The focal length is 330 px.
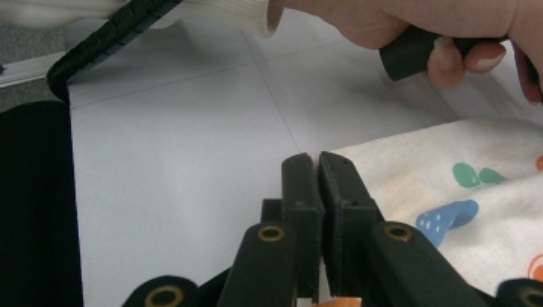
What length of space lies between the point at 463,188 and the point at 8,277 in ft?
0.757

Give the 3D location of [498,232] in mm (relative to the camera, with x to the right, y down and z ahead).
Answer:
(93, 32, 129)

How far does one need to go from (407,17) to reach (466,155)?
76mm

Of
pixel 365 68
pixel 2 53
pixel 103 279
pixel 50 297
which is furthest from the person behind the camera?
pixel 2 53

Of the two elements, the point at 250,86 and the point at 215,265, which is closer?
the point at 215,265

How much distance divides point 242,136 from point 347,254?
10.9cm

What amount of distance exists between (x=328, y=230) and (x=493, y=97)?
16.8 cm

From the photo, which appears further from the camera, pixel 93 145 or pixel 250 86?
pixel 250 86

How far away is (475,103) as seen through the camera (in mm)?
188

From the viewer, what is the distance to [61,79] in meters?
0.190

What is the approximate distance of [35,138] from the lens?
21.7cm

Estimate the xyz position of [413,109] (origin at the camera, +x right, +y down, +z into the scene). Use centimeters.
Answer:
(8.1, -2.5, 18.5)

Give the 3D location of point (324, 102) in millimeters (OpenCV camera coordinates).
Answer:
(30, -29, 187)

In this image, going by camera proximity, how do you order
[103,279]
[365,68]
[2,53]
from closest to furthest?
[103,279] → [365,68] → [2,53]

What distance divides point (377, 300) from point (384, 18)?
0.127 metres

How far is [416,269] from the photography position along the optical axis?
5.8 cm

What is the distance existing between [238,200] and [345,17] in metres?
0.100

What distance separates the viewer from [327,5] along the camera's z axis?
15.4 cm

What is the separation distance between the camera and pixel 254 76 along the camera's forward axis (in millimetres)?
197

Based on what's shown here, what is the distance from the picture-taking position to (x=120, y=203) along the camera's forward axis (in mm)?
156

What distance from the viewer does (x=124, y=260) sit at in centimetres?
14.2

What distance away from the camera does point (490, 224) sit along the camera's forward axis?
0.131 metres
